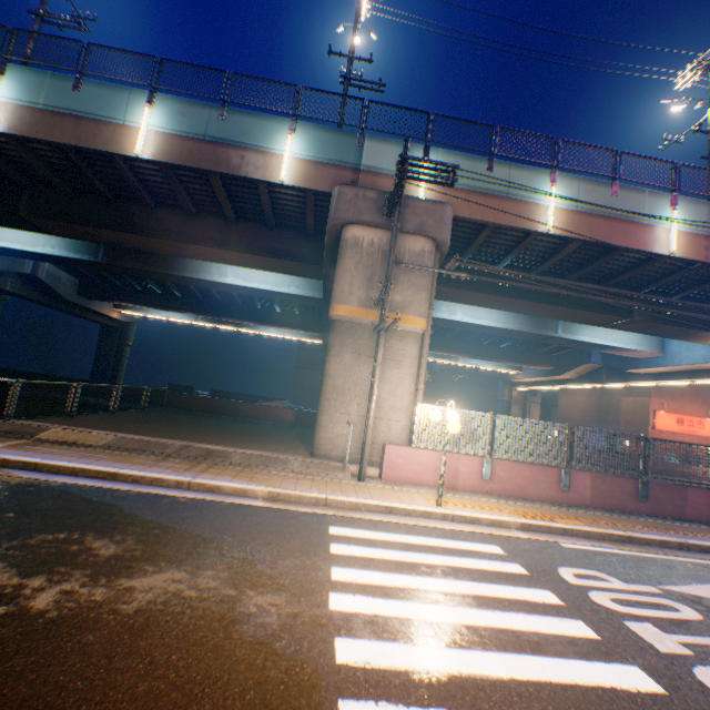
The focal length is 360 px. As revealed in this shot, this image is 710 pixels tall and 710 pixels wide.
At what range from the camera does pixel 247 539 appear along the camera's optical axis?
5379 millimetres

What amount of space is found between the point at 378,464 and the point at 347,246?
7.19 m

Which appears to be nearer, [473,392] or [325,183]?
[325,183]

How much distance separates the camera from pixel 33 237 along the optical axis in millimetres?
20344

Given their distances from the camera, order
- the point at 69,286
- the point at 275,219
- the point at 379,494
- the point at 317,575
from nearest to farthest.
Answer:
the point at 317,575 → the point at 379,494 → the point at 275,219 → the point at 69,286

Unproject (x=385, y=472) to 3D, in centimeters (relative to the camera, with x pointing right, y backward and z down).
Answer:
(84, -973, 321)

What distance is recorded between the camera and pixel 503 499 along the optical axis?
31.5 ft

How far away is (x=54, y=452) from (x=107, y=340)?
38.7 meters

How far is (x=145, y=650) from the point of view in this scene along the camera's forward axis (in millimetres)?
2969

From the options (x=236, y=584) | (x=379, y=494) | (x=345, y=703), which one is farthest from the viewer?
(x=379, y=494)

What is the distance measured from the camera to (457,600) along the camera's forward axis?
448 centimetres

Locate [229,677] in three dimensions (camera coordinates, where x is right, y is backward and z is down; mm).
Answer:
(-1001, -2822, 2562)

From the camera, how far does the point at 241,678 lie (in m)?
2.83

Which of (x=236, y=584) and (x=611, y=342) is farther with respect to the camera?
(x=611, y=342)

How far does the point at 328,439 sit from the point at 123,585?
7.54 meters

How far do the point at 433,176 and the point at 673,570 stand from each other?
421 inches

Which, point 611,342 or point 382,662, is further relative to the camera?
point 611,342

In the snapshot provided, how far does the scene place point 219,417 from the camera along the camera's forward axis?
1877 cm

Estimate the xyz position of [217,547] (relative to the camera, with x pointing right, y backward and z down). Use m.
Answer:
(-1.93, -4.99, 2.71)

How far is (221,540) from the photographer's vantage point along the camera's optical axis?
521 cm

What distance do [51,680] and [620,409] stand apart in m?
41.3

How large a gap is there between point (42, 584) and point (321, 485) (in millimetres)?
5393

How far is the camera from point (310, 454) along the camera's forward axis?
11453mm
